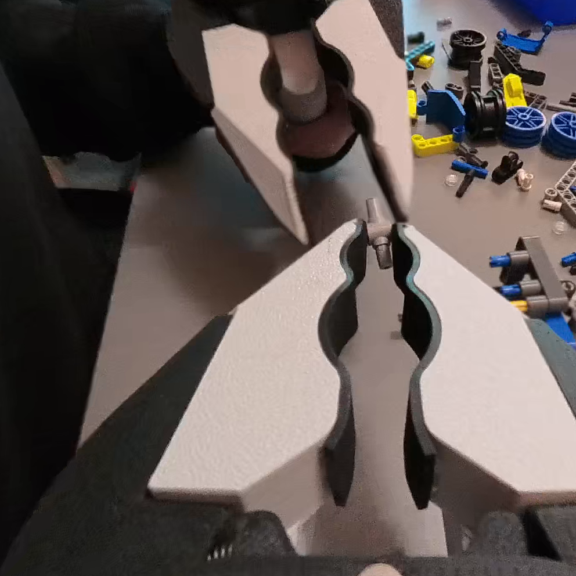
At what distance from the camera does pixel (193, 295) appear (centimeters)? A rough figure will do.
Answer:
25 centimeters
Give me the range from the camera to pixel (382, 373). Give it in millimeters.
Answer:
204 millimeters
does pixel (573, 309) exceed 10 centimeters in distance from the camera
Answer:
yes
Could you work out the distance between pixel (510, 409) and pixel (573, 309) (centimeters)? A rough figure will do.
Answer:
14 centimeters
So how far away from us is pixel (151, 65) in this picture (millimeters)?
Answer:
293 millimeters
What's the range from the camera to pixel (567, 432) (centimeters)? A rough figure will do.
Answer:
7 centimeters
